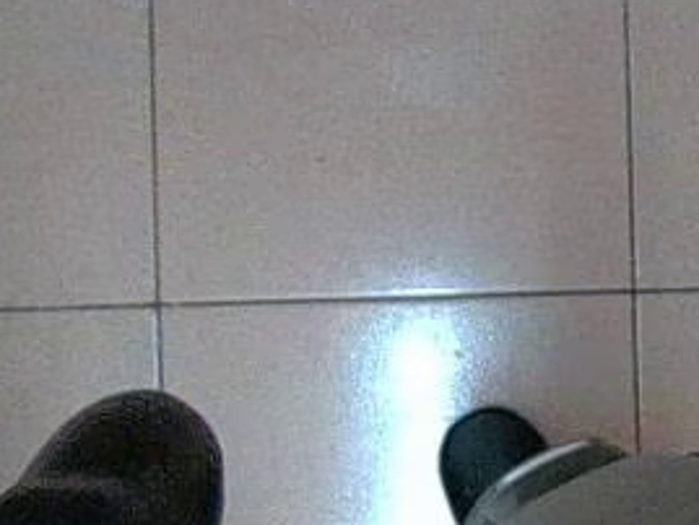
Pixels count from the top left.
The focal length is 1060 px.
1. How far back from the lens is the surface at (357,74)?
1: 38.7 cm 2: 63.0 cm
2
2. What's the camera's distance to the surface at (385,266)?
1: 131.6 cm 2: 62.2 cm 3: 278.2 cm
2
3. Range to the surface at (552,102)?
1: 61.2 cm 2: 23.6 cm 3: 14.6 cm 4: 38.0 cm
1
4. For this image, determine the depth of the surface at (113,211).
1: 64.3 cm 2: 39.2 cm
1
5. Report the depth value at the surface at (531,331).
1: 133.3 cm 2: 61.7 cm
2
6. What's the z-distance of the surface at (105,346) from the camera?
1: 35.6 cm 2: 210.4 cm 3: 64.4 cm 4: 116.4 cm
3
